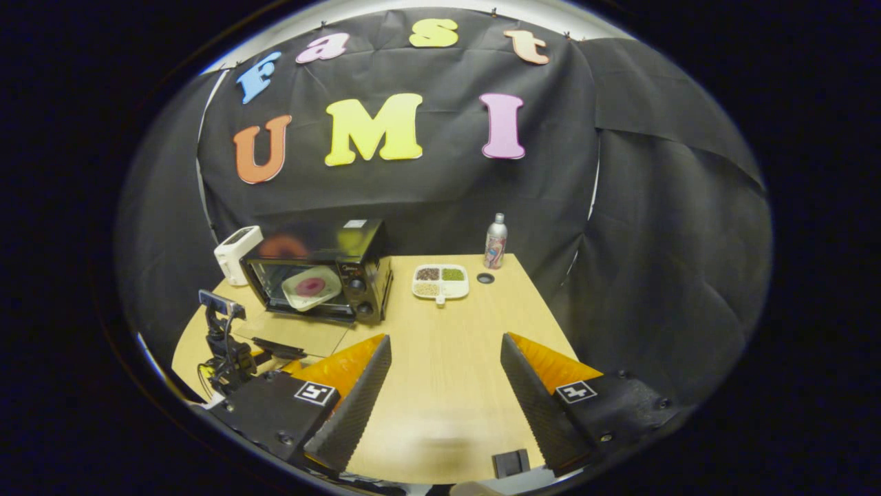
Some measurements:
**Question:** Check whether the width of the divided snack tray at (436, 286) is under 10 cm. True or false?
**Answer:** false

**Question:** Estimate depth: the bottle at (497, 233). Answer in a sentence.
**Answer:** The bottle at (497, 233) appears at a camera distance of 0.640 m.

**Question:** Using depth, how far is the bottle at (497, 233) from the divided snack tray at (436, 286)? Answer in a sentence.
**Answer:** The vector from the bottle at (497, 233) to the divided snack tray at (436, 286) has a length of 0.253 m.

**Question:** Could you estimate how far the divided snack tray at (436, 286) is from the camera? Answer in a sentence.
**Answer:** The divided snack tray at (436, 286) appears at a camera distance of 0.592 m.

